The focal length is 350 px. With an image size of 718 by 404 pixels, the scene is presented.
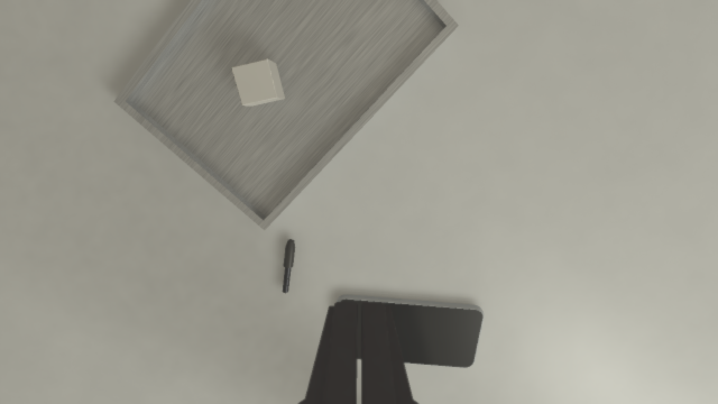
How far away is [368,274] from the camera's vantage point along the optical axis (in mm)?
358

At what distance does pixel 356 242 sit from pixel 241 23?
0.732 ft

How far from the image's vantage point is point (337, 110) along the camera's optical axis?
31.2cm

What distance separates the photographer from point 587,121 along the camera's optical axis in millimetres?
316

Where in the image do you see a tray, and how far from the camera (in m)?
[316, 76], 0.305 m

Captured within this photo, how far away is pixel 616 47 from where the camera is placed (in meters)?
0.300

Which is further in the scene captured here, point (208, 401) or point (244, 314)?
point (208, 401)

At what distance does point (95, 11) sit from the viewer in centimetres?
29.5

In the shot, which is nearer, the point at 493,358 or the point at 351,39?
the point at 351,39

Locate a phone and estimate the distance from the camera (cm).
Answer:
(430,330), 36.5 cm

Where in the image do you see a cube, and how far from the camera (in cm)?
(258, 82), 27.8 cm

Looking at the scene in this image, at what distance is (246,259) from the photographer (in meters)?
0.354

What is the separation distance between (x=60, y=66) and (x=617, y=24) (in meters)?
0.487

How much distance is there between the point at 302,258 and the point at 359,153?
4.82 inches

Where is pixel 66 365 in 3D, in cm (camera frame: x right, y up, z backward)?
(-32.9, -18.4, -38.9)

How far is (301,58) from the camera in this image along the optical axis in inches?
11.85

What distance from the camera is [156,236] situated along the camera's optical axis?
0.348 m

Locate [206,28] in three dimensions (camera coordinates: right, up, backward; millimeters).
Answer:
(-130, 148, -295)

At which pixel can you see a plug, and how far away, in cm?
(288, 263), 34.4 cm

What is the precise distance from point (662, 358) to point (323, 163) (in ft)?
1.404

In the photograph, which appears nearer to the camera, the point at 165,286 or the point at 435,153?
the point at 435,153
